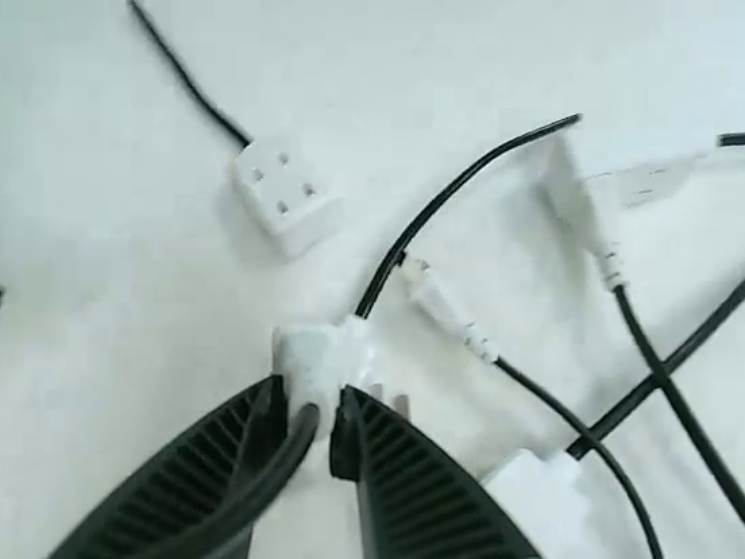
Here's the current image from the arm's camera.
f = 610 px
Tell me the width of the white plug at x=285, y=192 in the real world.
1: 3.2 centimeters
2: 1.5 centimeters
1
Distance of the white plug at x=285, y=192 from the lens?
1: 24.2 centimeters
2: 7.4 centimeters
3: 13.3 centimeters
1
